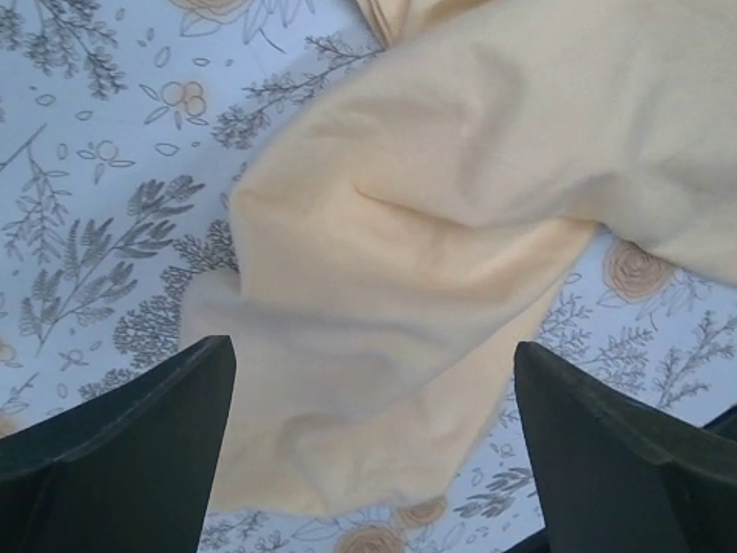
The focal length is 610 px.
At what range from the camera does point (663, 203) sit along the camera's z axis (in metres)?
0.26

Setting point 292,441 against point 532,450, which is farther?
point 292,441

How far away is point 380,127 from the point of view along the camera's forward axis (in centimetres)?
22.7

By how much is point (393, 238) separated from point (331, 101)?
0.06 m

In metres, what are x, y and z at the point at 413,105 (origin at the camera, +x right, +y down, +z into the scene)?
(0.016, -0.061, 0.217)

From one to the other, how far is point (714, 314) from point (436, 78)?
0.685 feet

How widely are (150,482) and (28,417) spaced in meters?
0.23

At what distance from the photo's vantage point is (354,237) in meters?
0.25

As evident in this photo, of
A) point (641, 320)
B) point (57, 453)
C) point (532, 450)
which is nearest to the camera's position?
point (57, 453)

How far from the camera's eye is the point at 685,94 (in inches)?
8.97

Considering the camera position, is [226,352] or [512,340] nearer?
[226,352]

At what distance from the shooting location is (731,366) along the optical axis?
1.075 feet

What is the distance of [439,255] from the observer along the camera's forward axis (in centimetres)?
25.2

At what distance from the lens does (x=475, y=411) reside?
274 millimetres

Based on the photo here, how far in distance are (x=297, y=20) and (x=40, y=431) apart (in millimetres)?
200

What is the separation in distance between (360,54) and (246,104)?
52 mm

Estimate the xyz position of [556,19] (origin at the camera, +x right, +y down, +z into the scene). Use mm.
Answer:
(64, -88, 204)

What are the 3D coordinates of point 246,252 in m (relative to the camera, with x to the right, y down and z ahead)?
(-0.047, -0.009, 0.237)

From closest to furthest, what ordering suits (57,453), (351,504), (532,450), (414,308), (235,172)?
1. (57,453)
2. (532,450)
3. (414,308)
4. (235,172)
5. (351,504)

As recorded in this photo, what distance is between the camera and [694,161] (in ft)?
0.81

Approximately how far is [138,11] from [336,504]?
231 millimetres

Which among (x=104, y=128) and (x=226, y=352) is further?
(x=104, y=128)

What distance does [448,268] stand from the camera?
253 mm
